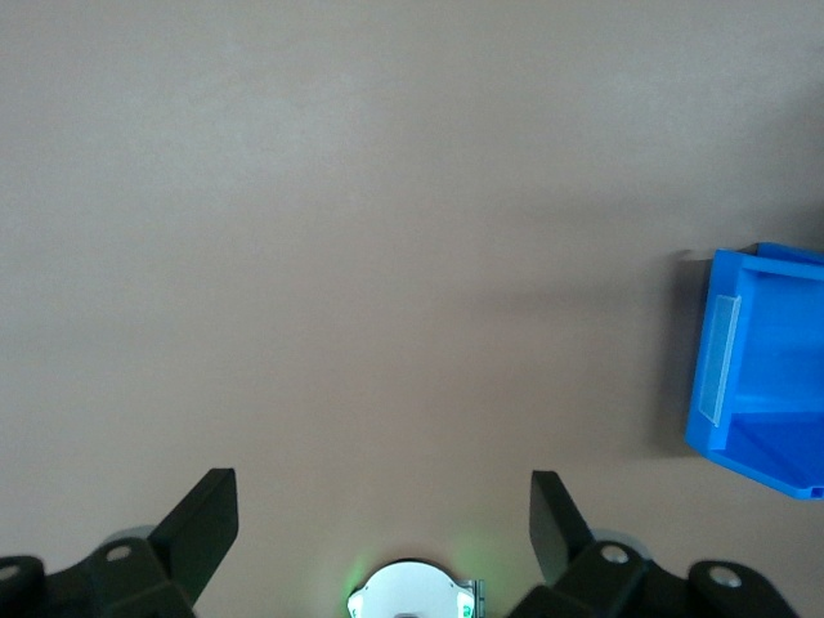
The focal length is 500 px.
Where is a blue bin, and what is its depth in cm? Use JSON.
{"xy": [756, 408], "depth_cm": 63.1}
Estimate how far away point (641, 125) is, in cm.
54.4
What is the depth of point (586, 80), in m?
0.53
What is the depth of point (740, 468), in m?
0.56
